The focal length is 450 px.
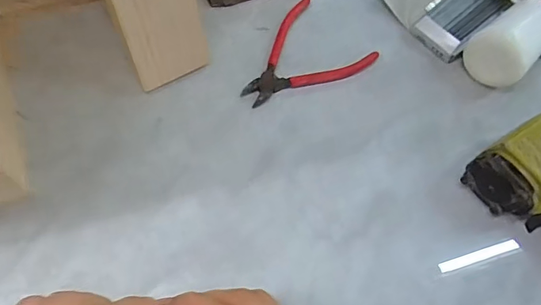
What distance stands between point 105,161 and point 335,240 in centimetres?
22.4

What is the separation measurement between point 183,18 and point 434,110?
27.0 cm

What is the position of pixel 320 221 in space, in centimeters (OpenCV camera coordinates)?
(4.5, 6.3, 40.8)

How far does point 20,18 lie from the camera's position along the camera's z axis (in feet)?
1.558

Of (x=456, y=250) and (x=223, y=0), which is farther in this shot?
(x=223, y=0)

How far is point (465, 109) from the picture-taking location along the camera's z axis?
18.84 inches

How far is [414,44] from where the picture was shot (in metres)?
0.503

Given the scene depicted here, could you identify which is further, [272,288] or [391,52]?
[391,52]

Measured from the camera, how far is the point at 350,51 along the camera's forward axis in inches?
19.43

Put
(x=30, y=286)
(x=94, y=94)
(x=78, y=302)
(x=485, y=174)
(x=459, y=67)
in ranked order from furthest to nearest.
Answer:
(x=459, y=67), (x=94, y=94), (x=485, y=174), (x=30, y=286), (x=78, y=302)

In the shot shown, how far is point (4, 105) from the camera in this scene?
15.76 inches

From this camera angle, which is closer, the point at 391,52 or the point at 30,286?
the point at 30,286

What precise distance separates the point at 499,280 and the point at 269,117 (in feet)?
0.835

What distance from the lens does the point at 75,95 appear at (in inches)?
17.31

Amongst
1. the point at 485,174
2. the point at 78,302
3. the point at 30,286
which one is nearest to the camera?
the point at 78,302

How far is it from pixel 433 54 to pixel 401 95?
6.2 centimetres

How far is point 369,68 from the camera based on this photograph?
48.5cm

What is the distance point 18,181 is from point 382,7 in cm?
42.4

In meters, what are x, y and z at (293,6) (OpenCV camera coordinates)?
(0.025, -0.166, 0.514)

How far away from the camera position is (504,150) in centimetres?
39.1

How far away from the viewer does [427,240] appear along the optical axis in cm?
41.3

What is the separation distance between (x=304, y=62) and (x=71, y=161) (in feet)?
0.842

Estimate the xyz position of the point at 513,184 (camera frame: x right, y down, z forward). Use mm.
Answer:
(202, 27, 386)
